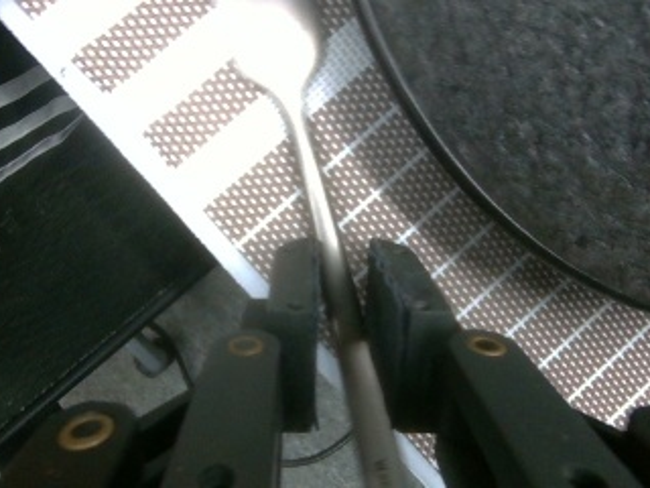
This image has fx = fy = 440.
**If I'm looking through this camera, how far away is the fork at column 319, row 192 in centimetres? No need to be exact. Tell me briefly.**
Looks like 11 cm.

**Which is farther from the spot the photo was taken from, point column 84, row 78 or point column 3, row 84? Tell me briefly.**
Point column 3, row 84 is farther.

**what's the real distance the fork at column 319, row 192 to point column 17, row 157
In centimetres, please. No need to be exact. Tell me briefly.**
My estimate is 19 cm.

**Under 3.7 cm from the camera, point column 423, row 21? (yes/no)**
no

**Tell me the distance from the viewpoint to the striped mat at column 279, row 192. In centimetres, please. No need to be exact. Tell me briefly.**
Roughly 11 cm.

**Depth to point column 376, row 436, please. In centimetres, please. No need to be exact. Tell me briefly.**
Maybe 7 cm.

**How far into the scene is point column 543, row 255, counting from the camera in centimetres? No need to be exact. Tell me briefly.**
Roughly 9 cm from the viewpoint.

